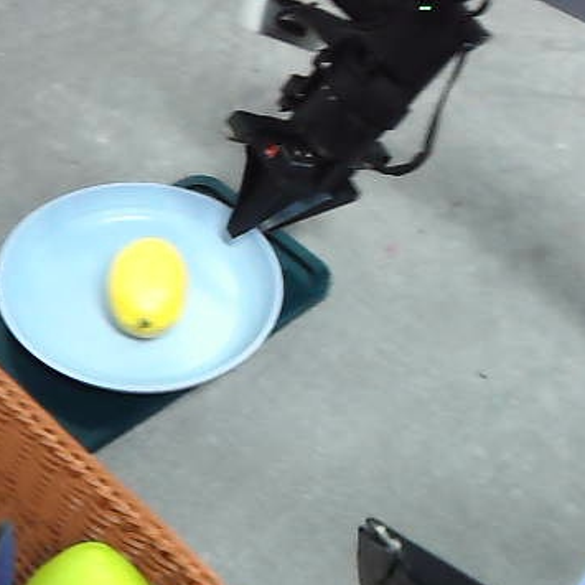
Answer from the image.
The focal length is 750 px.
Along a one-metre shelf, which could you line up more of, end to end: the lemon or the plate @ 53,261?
The lemon
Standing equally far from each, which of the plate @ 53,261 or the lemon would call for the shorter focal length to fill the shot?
The plate
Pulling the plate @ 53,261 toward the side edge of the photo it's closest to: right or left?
Left
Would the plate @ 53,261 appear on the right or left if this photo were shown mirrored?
Right
